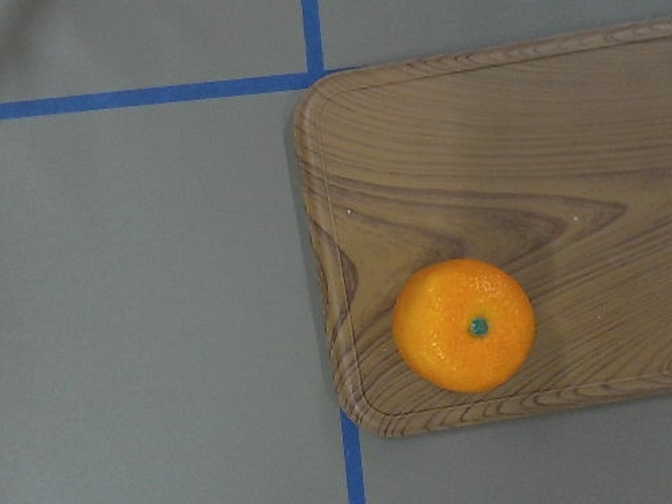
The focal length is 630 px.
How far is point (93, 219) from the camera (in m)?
0.382
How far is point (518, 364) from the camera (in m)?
0.321
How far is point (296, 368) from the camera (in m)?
0.378
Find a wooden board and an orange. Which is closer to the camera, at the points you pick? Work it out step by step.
Wooden board: at (543, 160), depth: about 36.6 cm
Orange: at (463, 317), depth: about 31.7 cm
Depths: 31.7 < 36.6
Closer to the camera: orange
